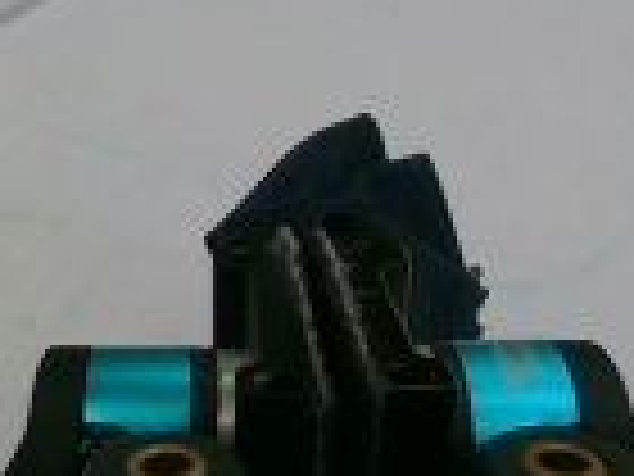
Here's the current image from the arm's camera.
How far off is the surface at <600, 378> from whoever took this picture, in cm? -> 8.7
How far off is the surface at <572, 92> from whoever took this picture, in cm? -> 32.6
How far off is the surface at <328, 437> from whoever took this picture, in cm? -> 8.3
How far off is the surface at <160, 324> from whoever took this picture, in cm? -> 25.6
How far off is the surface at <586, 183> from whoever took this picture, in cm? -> 29.6
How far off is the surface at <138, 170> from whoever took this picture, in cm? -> 29.9
